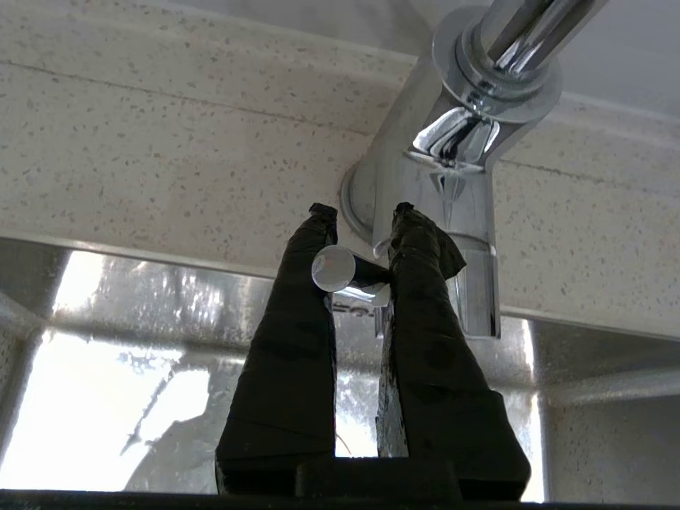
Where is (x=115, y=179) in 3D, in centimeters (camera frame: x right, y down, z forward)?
(-10.3, -3.4, 20.6)

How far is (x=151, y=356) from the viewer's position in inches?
14.66

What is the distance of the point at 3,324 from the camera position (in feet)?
1.014

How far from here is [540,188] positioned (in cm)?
24.5

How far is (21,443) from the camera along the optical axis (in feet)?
1.082

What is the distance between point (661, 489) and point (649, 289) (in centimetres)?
19.7

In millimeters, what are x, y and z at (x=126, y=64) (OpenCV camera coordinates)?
(-102, -91, 215)

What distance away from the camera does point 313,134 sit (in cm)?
22.6

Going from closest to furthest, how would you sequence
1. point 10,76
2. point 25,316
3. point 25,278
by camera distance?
point 10,76 → point 25,278 → point 25,316

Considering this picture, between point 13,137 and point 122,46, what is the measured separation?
0.065 metres

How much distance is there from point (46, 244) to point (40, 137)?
50 mm

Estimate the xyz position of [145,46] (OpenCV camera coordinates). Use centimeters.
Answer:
(-9.2, -9.9, 21.4)

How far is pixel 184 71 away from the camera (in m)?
0.219

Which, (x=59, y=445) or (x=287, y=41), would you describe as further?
(x=59, y=445)

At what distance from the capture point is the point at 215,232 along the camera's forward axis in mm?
210

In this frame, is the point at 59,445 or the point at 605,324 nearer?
the point at 605,324

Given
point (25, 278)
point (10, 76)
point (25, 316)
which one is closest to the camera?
point (10, 76)

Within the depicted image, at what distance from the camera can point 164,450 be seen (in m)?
0.357

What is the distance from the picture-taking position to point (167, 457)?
35.6 centimetres

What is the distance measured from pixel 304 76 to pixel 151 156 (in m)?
0.083

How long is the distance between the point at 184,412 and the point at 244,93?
0.264 meters

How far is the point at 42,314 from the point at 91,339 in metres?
0.048

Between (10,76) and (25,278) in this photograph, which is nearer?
(10,76)
